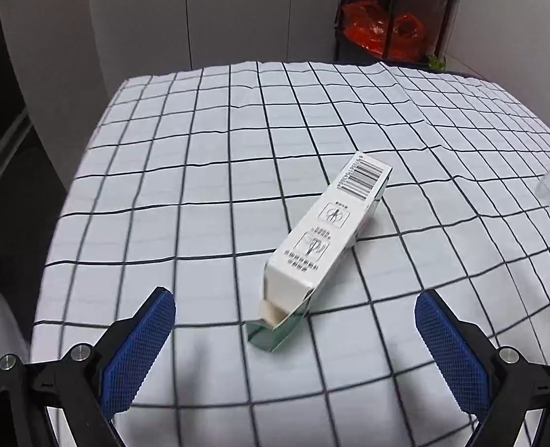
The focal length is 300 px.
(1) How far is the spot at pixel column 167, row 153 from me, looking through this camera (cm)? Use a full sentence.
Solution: Relative to the camera, the spot at pixel column 167, row 153 sits at a depth of 26.0 cm.
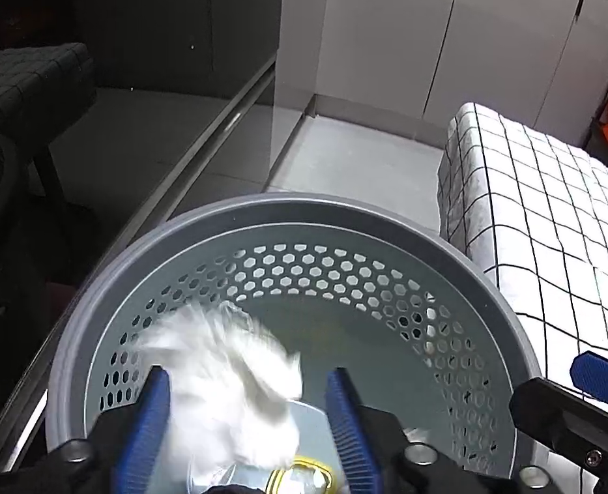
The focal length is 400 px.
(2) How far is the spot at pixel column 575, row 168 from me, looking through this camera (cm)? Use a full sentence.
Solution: Relative to the camera, the spot at pixel column 575, row 168 sits at a depth of 43.7 cm.
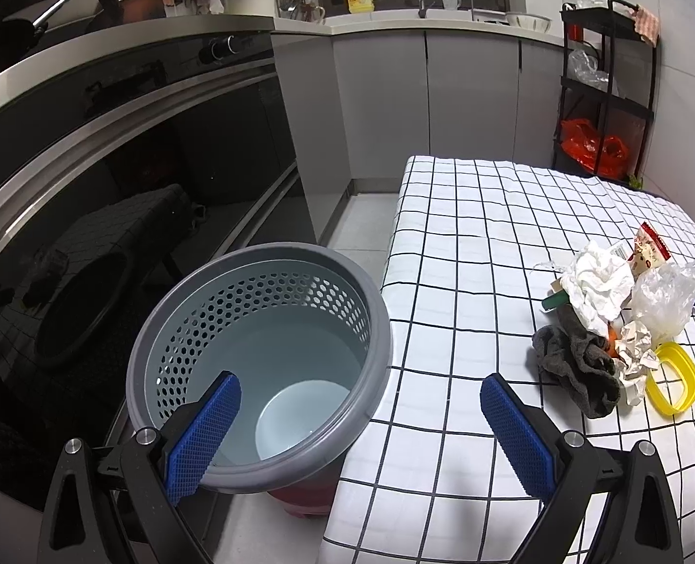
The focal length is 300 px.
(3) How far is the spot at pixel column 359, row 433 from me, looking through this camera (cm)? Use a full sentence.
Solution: Relative to the camera, the spot at pixel column 359, row 433 sits at a depth of 19.1 cm.
